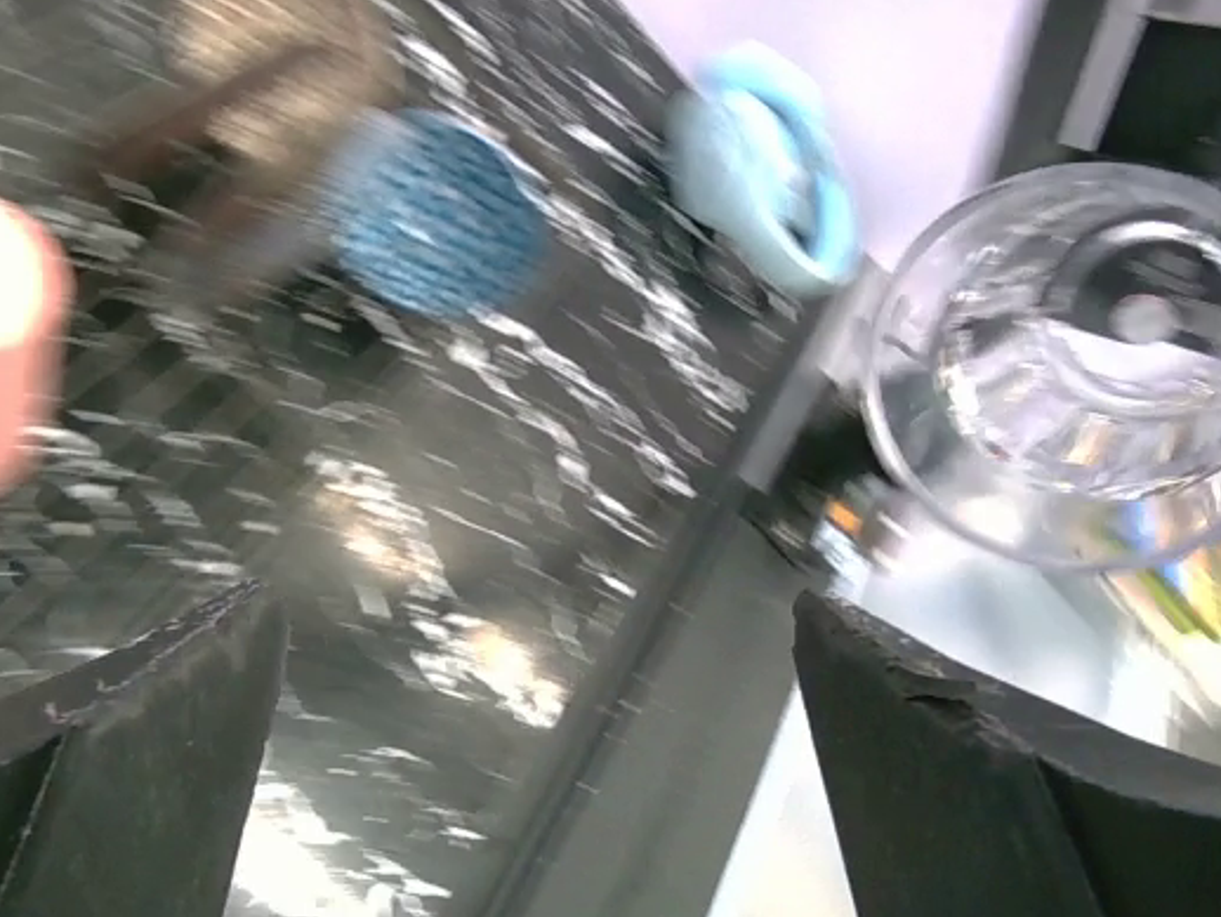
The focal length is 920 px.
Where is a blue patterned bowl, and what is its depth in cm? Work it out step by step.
Location: (439, 218)
Edges: (347, 175), (535, 268)
Span in the image = √((535 - 347)² + (268 - 175)²) = 210 px
Real span ≈ 11.5 cm
Distance = focal length × real span / span in the image = 920 × 11.5 / 210 = 50.4 cm
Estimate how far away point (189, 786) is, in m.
0.110
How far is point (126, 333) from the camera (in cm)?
47.5
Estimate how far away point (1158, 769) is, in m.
0.080
